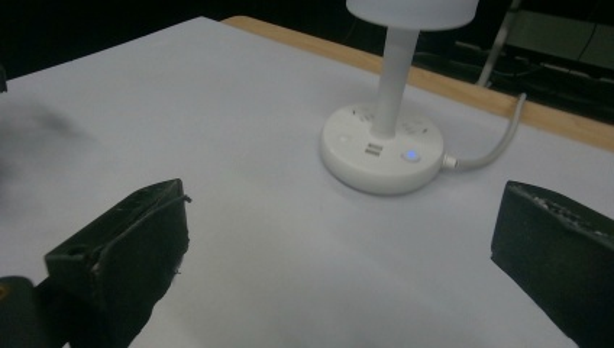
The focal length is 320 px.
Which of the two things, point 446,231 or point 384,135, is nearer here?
point 446,231

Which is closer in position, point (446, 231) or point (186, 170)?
point (446, 231)

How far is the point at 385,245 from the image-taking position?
248 millimetres

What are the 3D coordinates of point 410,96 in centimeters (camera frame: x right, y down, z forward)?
(13.5, -10.0, 40.8)

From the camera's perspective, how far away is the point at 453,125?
36.1cm

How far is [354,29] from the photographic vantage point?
1.589 m

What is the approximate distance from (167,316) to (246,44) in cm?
44.3

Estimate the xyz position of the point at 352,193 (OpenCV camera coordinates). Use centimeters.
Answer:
(4.2, 1.8, 28.7)

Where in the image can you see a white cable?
(498, 152)

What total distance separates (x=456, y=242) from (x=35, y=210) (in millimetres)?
357

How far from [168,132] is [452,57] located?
1820mm

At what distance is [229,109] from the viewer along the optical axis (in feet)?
1.266

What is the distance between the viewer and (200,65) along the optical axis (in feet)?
1.531

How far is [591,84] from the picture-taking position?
169.0 cm

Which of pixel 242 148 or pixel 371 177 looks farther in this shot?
pixel 242 148

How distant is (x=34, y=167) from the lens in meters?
0.311

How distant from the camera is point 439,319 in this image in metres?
0.207

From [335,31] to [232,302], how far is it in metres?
1.630
